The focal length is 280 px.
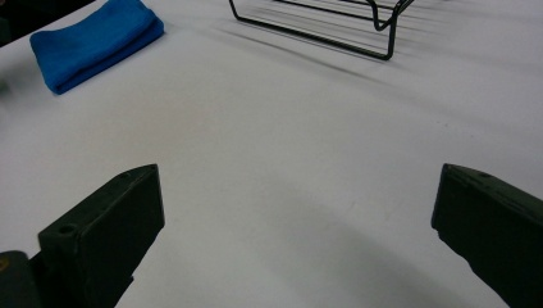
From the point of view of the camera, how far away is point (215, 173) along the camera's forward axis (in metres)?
0.192

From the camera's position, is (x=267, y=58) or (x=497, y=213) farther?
(x=267, y=58)

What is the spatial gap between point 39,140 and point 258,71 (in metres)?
0.224

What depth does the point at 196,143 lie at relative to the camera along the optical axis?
0.216 meters

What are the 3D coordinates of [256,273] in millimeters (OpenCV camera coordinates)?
(-7, 62, 144)

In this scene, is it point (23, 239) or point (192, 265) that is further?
point (23, 239)

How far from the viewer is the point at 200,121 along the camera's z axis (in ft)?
0.761

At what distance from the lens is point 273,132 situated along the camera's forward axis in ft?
0.671

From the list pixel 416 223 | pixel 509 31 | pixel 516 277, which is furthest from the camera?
pixel 509 31

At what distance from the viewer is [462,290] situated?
12.0 cm

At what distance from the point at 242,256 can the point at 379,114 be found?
12.9 centimetres

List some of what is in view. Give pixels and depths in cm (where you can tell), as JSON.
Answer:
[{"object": "blue cloth", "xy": [96, 40], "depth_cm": 34.9}, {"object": "wire rack", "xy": [327, 22]}]

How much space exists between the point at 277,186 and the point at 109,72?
272 mm

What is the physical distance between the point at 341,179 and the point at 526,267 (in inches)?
4.19

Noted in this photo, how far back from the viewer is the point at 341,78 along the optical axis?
225 mm

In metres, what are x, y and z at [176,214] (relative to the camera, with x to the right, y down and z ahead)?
(-0.061, 0.039, 0.179)

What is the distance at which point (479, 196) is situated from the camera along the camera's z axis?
0.072 m

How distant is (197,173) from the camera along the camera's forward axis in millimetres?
196
